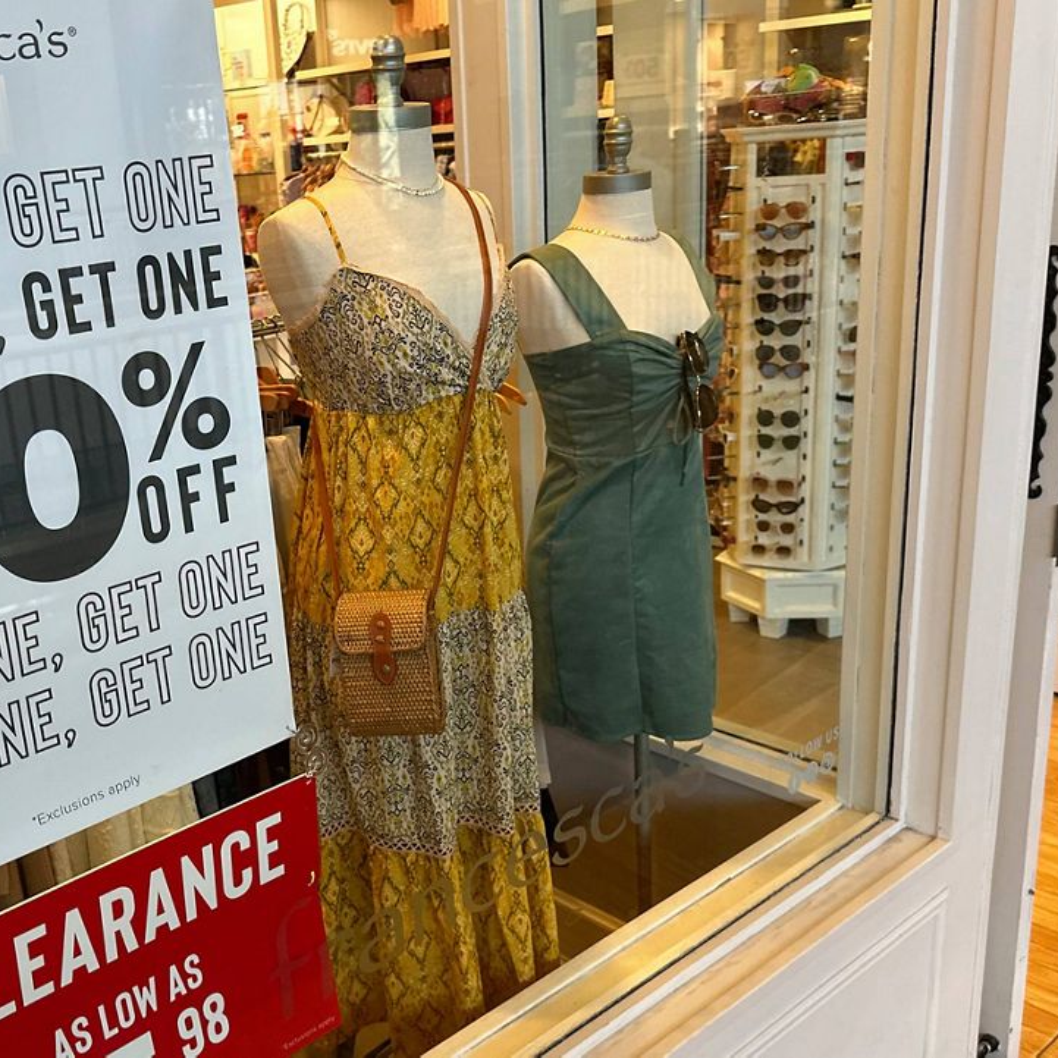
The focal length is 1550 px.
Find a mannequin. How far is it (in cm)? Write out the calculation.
Location: (619, 477)
Edge pixels: (608, 128), (641, 906)
Apparent span = sqrt((641 - 608)**2 + (906 - 128)**2) = 779 px
Actual span ~ 107.8 cm
Distance from the camera = focal length * actual span / apparent span = 1550 * 107.8 / 779 = 214.5 cm
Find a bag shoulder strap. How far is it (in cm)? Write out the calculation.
Location: (461, 426)
Edge pixels: (338, 595), (480, 207)
Apparent span = sqrt((480 - 338)**2 + (595 - 207)**2) = 413 px
Actual span ~ 50.0 cm
Distance from the camera = focal length * actual span / apparent span = 1550 * 50.0 / 413 = 187.7 cm
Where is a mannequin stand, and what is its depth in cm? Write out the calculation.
Location: (643, 823)
Edge pixels: (643, 735), (643, 914)
Apparent span = 914 - 735 = 179 px
Actual span ~ 25.3 cm
Distance from the camera = focal length * actual span / apparent span = 1550 * 25.3 / 179 = 219.1 cm
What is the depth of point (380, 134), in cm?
180.9
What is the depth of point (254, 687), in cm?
146.8
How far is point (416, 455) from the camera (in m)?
1.859
